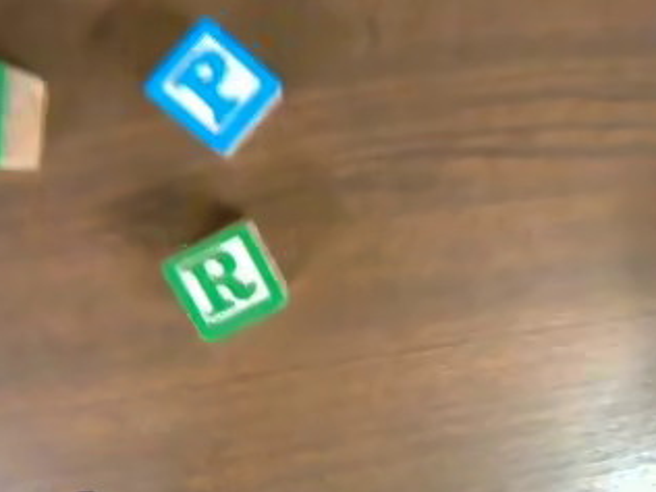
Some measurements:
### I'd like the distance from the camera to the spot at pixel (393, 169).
about 259 mm

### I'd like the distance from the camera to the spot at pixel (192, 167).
about 256 mm

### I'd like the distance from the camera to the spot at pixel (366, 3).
about 254 mm

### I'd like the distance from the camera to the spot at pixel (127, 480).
about 265 mm

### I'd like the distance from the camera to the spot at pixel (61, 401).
about 261 mm

